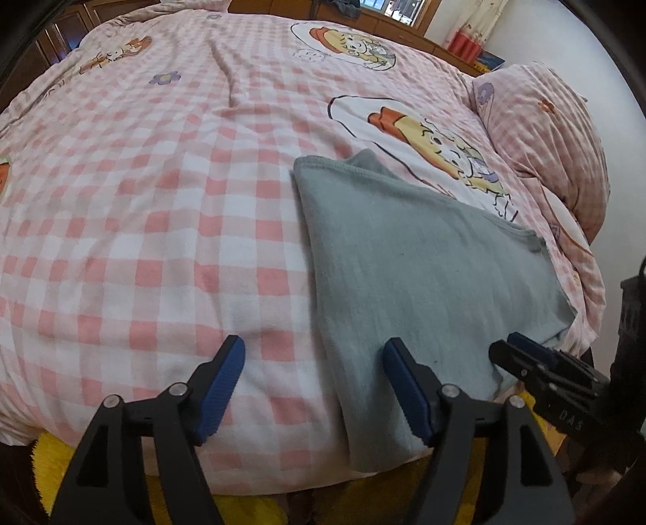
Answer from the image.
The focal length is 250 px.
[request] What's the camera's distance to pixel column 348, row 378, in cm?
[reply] It's 11.3 centimeters away.
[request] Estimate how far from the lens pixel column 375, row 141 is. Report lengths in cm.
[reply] 23.8 centimeters.
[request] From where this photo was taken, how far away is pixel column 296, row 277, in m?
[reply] The camera is 0.135 meters from pixel column 296, row 277.
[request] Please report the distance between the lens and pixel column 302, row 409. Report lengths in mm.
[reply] 108 millimeters, roughly.
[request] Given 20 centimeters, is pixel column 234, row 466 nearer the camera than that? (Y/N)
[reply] Y
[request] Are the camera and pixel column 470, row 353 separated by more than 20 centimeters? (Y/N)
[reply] N
